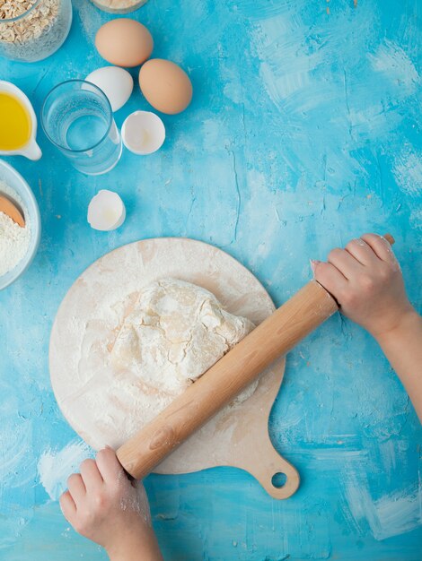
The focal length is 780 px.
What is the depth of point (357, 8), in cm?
81.6
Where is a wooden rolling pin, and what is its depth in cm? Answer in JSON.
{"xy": [227, 379], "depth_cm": 71.2}
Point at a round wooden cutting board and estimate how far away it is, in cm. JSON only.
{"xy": [98, 334], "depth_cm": 77.8}
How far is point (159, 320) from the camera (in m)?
0.751
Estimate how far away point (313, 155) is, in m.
0.807
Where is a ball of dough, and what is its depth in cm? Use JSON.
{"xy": [175, 336], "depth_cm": 74.0}
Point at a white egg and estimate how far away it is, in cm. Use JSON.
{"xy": [113, 84], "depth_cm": 78.2}
